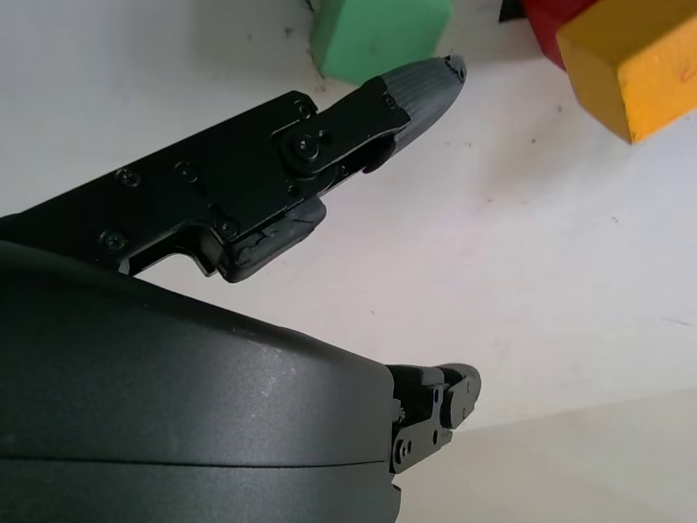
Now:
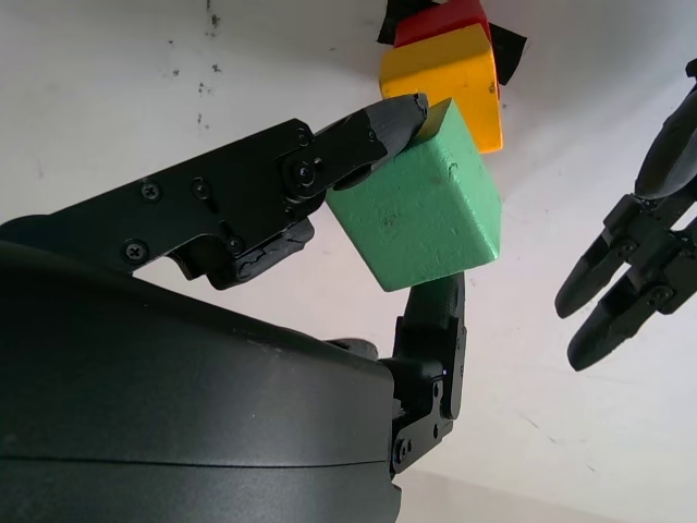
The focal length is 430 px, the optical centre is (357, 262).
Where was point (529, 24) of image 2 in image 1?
out of view
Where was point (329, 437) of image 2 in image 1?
on the gripper
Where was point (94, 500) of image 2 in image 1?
on the gripper
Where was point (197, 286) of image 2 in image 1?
[335, 335]
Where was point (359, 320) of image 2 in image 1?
[504, 300]
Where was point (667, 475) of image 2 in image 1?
out of view
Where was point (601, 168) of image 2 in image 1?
out of view
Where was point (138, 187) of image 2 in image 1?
on the gripper
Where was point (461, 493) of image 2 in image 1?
[620, 412]
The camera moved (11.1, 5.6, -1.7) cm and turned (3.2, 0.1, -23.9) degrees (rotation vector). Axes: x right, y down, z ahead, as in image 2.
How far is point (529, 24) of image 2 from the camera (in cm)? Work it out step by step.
Match in image 1: out of view, so can't triangulate
Depth ≈ 24.1 cm
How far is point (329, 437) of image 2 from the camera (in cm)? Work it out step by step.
Match in image 1: it moves with the camera, so can't triangulate
Depth ≈ 7.8 cm
